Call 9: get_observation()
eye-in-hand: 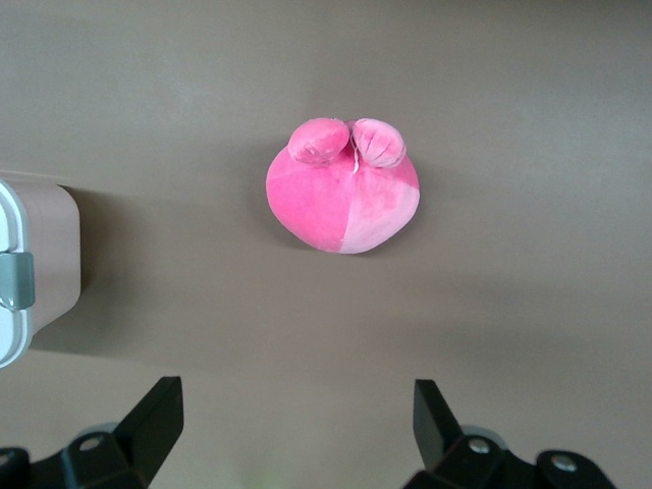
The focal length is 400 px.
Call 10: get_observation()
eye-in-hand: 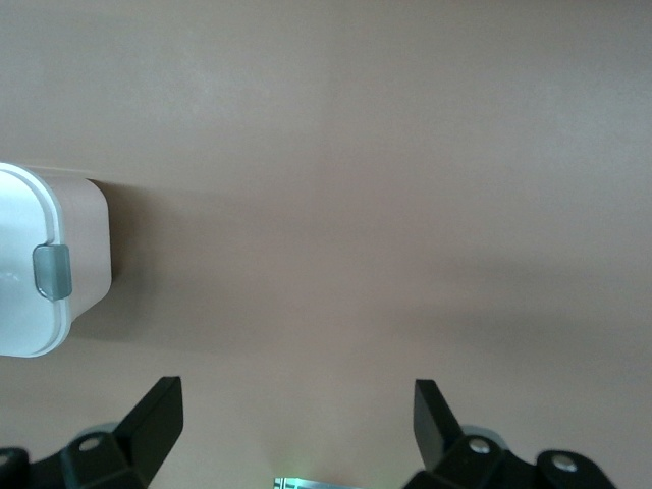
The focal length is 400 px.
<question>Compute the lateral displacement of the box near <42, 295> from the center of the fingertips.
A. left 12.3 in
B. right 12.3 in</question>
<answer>A.</answer>
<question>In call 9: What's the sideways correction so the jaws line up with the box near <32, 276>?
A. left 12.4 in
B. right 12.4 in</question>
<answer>A.</answer>
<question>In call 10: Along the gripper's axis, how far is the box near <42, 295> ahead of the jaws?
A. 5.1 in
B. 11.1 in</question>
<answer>B.</answer>
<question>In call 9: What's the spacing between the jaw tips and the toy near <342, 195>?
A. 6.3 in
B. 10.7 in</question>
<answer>B.</answer>
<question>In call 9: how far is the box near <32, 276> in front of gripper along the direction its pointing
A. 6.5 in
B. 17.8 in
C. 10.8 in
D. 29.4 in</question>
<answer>C.</answer>
